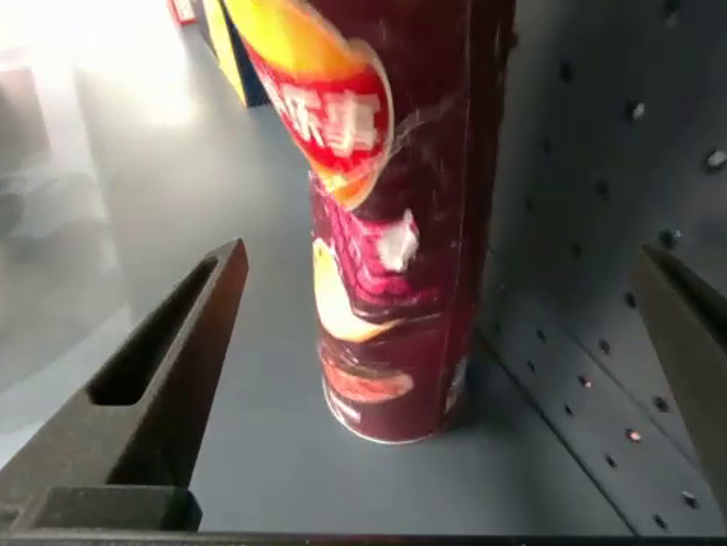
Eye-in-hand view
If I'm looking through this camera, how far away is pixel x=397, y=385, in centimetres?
About 17.8cm from the camera.
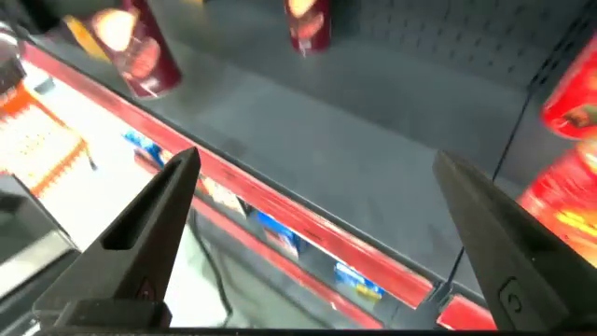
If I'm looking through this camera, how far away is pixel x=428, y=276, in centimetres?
About 28.6cm from the camera.
